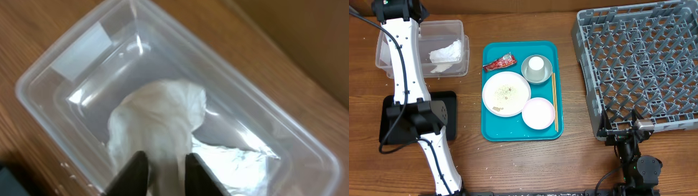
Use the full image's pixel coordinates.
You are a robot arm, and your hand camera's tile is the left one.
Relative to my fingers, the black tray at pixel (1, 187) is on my left.
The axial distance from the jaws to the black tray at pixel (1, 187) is 6.0 in.
